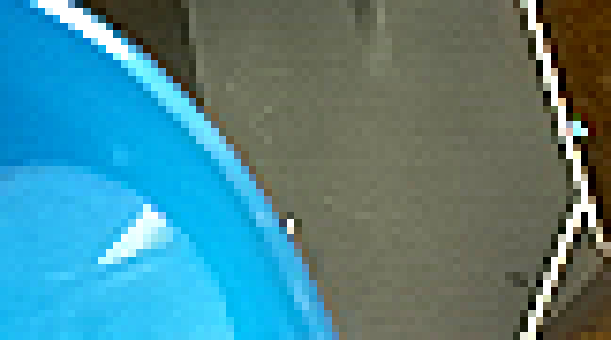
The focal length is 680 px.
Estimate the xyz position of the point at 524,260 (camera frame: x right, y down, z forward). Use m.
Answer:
(0.126, 0.052, 0.436)

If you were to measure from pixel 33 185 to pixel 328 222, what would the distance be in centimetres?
32.4

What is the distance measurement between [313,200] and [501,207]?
0.12 metres

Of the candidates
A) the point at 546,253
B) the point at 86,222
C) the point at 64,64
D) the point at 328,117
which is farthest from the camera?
the point at 328,117

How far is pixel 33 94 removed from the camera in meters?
0.14

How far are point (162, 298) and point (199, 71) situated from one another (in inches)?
14.89

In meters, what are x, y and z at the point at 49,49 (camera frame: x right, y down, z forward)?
(-0.047, -0.022, 0.119)

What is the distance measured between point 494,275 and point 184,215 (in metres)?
0.33

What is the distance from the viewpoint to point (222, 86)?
0.51m

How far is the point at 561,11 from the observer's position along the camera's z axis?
0.70 meters

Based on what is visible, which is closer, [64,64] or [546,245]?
[64,64]

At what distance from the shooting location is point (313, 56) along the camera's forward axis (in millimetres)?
486

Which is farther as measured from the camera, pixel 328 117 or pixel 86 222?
pixel 328 117

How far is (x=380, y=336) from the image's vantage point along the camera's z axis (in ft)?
1.51

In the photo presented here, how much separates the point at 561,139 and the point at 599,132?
28.2 cm

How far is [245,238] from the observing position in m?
0.12

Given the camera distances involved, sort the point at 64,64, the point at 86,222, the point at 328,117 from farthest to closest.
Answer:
the point at 328,117 → the point at 86,222 → the point at 64,64

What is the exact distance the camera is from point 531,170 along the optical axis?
0.44 meters

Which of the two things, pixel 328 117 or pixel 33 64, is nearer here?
pixel 33 64

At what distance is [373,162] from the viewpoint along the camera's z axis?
467 mm

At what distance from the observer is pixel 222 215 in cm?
13.0

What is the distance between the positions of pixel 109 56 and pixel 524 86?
37.3 centimetres

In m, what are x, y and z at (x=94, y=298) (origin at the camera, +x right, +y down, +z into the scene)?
(-0.051, 0.031, 0.162)
